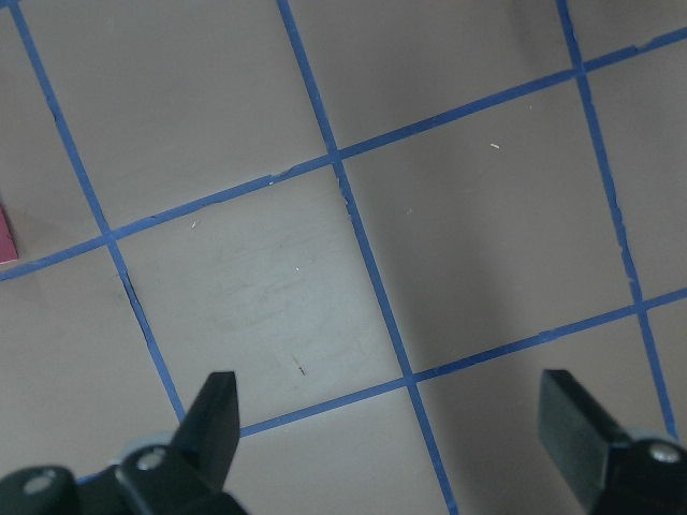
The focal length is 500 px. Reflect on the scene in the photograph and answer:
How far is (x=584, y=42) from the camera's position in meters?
0.459

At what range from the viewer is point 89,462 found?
0.538 meters

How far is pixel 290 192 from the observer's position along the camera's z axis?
48.8 cm

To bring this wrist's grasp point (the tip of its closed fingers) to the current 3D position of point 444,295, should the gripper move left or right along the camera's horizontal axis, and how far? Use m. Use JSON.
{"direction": "right", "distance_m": 0.081}

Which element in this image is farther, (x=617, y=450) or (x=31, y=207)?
(x=31, y=207)

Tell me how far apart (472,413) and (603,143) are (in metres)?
0.296

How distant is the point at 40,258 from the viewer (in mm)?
503

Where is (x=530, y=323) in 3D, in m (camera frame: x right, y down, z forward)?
(0.179, 0.068, 0.503)

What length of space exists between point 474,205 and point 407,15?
186 mm

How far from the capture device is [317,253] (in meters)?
0.497

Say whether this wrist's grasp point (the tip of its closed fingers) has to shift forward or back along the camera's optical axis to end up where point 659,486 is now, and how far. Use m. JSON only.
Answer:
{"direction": "back", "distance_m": 0.071}

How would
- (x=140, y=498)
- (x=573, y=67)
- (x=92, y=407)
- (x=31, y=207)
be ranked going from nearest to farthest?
(x=140, y=498), (x=573, y=67), (x=31, y=207), (x=92, y=407)

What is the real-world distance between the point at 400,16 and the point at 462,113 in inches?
4.10

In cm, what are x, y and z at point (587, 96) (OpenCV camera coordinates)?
(21.9, -14.9, 46.7)

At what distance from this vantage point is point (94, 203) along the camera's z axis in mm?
494

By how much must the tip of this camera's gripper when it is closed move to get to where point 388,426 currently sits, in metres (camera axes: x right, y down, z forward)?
(0.026, 0.140, 0.365)

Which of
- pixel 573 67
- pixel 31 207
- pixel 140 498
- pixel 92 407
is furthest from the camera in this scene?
pixel 92 407

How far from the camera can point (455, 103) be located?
0.471 metres

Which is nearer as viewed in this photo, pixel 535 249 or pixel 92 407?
pixel 535 249

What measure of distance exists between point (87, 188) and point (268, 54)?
0.722 feet

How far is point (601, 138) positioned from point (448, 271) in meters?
0.190

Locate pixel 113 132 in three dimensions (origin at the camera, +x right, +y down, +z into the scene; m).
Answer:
(-0.230, -0.119, 0.482)

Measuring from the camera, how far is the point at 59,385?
20.67 inches

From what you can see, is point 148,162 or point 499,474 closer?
point 148,162

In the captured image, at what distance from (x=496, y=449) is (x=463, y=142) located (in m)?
0.318

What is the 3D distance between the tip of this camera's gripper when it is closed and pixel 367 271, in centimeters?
34.0

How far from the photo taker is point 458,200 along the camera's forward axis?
0.485m
